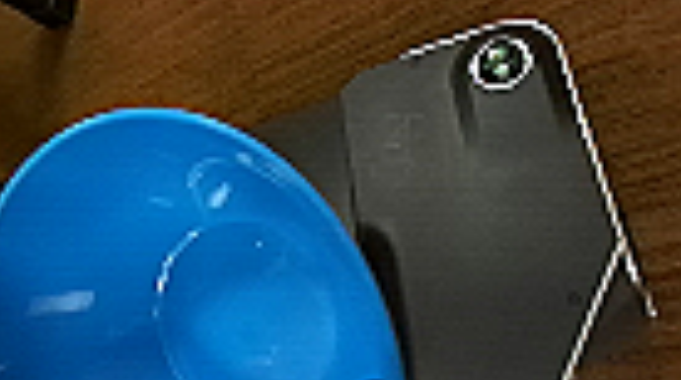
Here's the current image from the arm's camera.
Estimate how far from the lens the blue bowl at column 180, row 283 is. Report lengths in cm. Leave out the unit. 19.1
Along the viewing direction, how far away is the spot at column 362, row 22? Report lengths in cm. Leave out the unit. 74.8
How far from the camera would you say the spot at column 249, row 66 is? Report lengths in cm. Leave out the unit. 83.7
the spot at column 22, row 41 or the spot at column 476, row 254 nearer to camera spot at column 476, row 254
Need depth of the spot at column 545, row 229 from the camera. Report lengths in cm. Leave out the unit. 39.8
